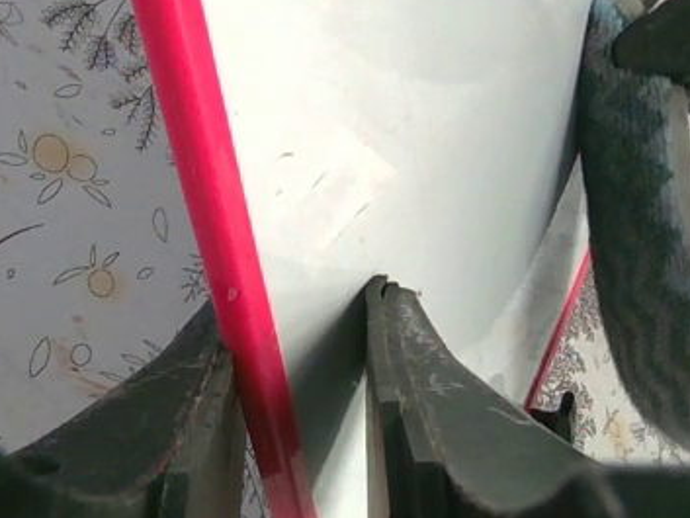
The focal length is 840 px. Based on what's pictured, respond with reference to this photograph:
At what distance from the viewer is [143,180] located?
0.263m

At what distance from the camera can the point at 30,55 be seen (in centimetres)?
25.4

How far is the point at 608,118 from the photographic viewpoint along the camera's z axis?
27.2 cm

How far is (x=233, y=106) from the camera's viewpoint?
0.314ft

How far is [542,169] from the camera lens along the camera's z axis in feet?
0.816

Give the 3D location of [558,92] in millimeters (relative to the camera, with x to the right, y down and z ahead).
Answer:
(64, -51, 252)

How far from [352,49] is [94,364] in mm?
143

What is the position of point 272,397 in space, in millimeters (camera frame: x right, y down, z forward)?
(-10, 19, 117)

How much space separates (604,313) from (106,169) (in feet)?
0.549

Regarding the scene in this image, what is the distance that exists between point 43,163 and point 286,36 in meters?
0.162

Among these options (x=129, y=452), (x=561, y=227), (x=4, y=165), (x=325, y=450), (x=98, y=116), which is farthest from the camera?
(x=561, y=227)

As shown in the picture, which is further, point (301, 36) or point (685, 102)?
point (685, 102)

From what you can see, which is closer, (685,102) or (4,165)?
(4,165)

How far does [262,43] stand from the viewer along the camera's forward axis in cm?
9.9

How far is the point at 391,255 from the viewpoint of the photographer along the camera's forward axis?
0.494 ft

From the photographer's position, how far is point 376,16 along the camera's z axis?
126 millimetres

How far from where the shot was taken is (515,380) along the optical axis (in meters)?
0.264

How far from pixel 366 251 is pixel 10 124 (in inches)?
5.87

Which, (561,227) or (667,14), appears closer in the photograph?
(667,14)

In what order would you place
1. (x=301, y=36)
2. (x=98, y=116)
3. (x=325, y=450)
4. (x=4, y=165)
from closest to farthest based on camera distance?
(x=301, y=36)
(x=325, y=450)
(x=4, y=165)
(x=98, y=116)

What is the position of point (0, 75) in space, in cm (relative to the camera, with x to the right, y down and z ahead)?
(-10.3, -5.5, 24.6)

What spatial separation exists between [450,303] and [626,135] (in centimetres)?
11.4
